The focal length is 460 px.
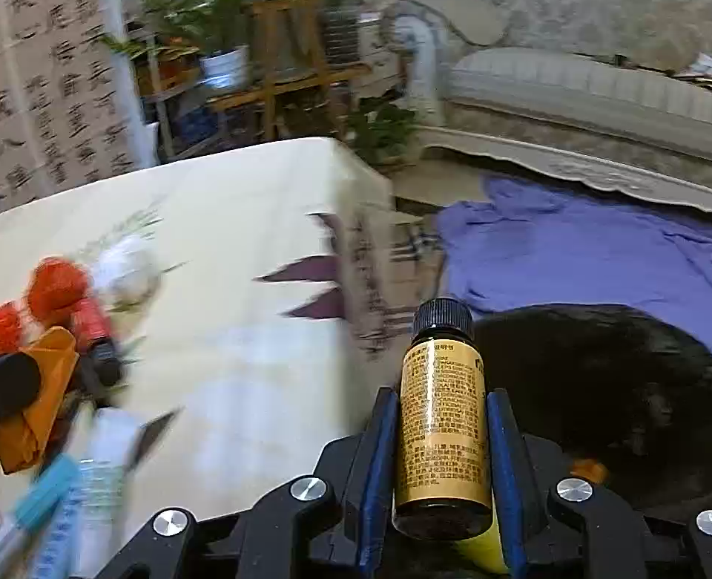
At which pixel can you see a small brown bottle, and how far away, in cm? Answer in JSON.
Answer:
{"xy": [441, 428], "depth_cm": 10.4}

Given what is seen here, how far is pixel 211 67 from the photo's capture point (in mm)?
1287

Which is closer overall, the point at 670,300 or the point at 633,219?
the point at 670,300

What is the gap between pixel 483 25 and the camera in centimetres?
169.0

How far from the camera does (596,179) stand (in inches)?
56.20

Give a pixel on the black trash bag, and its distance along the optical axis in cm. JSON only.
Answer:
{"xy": [651, 398], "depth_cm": 29.9}

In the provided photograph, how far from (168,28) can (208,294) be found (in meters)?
1.363

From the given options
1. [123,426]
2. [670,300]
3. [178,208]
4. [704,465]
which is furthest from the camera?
[670,300]

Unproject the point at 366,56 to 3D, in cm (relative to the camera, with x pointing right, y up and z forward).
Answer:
(0.7, 80.7, 145.6)

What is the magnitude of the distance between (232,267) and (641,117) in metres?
1.440

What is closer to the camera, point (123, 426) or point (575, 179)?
point (123, 426)

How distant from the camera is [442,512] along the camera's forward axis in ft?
0.301

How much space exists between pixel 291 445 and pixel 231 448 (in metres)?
0.029

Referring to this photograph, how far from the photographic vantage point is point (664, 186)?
127.9cm

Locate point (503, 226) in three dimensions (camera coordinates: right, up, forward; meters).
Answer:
(0.473, 0.204, 1.413)

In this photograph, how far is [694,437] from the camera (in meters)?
0.263

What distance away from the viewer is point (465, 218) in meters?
1.478

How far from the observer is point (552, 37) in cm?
171.9

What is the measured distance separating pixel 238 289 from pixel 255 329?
4.3 centimetres
